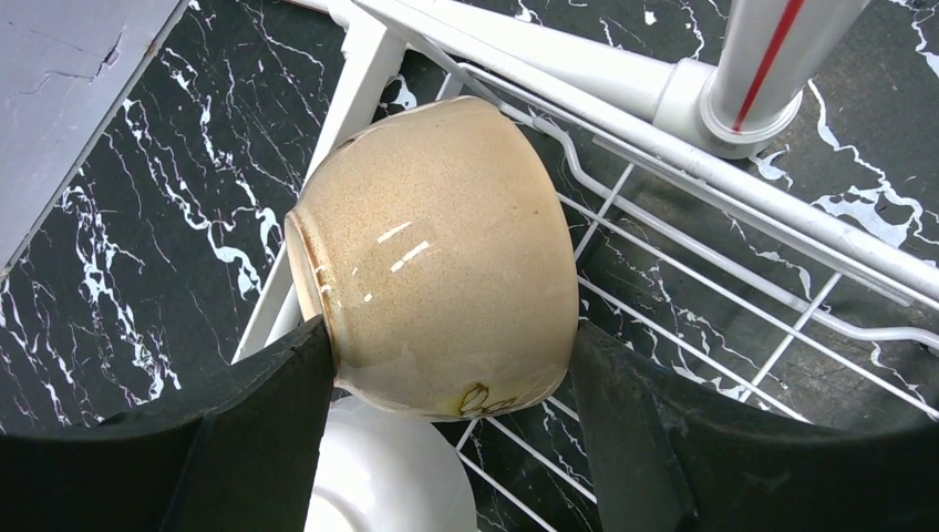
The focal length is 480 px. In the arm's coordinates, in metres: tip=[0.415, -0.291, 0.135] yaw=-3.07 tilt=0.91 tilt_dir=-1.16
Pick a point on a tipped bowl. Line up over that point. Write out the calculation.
Tipped bowl: pixel (442, 255)
Going straight down, the gripper lands at: (453, 327)
Offset right in the image ≈ 0.010 m, ignoring height (the point only appears left of the landing spot because of the viewpoint)
Offset up in the image ≈ 0.023 m
Image right, in the arm's axes = (cos(yaw), sin(yaw)) = (cos(-3.07), sin(-3.07)) = (-0.997, -0.072)
Image up, in the arm's axes = (-sin(yaw), cos(yaw)) = (0.072, -0.997)
Move = offset right × image right + offset up × image up = 0.010 × (-0.997, -0.072) + 0.023 × (0.072, -0.997) = (-0.008, -0.024) m
Target = tip + move = (0.415, -0.291) + (-0.008, -0.024) = (0.407, -0.315) m
Length of the move = √((-0.008)² + (-0.024)²) = 0.025 m
Lined up before moving (within 0.02 m)? 0.025 ≥ 0.02, so no
